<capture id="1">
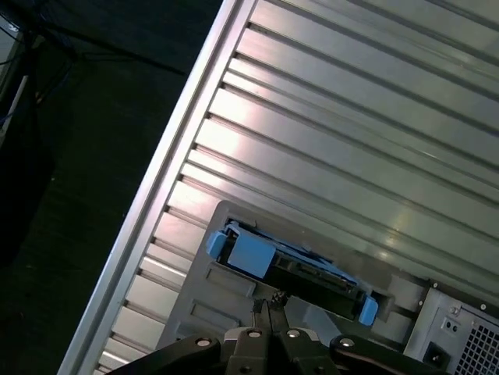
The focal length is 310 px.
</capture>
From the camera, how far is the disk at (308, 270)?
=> 8.1 inches.
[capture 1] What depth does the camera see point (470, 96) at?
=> 14.3 inches.
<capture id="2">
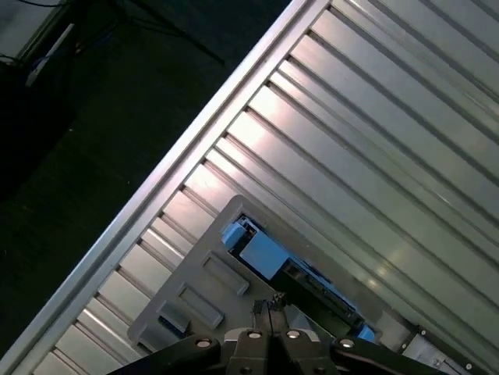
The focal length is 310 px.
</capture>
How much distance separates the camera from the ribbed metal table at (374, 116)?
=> 14.3 inches.
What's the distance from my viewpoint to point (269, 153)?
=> 14.3 inches.
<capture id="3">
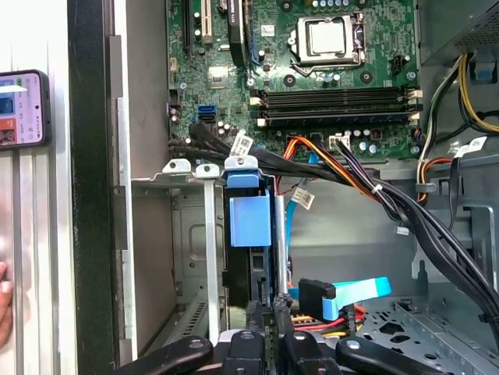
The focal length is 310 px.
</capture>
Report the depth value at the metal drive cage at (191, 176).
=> 7.0 inches.
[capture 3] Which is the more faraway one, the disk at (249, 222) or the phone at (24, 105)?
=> The phone.
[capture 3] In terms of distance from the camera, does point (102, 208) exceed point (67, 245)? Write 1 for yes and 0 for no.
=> 0
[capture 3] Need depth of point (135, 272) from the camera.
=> 8.1 inches.
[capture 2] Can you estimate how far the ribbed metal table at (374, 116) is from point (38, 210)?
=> 48.7 inches.
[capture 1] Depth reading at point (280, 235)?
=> 13.9 inches.
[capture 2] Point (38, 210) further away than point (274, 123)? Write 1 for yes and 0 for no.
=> 1
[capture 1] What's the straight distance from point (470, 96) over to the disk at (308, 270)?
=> 12.7 inches.
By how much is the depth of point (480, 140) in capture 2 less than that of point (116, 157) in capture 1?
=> 31.6 inches.
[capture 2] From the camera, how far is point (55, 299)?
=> 13.9 inches.
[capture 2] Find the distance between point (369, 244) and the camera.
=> 14.1 inches.
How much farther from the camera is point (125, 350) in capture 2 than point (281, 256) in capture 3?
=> 7.0 inches.
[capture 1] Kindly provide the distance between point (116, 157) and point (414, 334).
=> 43.7 inches.
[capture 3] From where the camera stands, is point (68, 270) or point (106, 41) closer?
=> Point (106, 41).
